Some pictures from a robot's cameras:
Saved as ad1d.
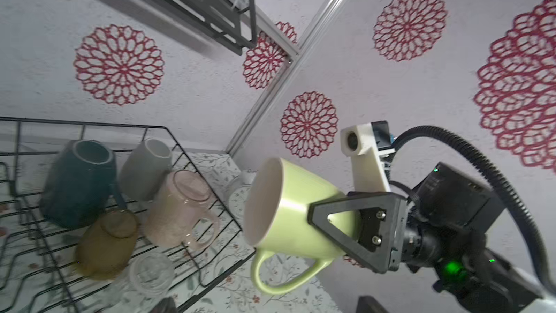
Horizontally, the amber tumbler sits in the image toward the left.
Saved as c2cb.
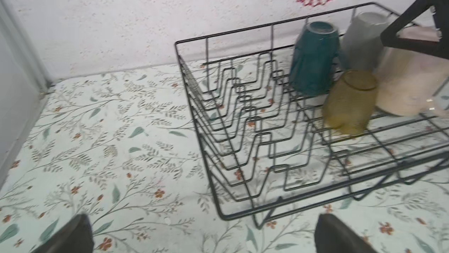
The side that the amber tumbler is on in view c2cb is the right.
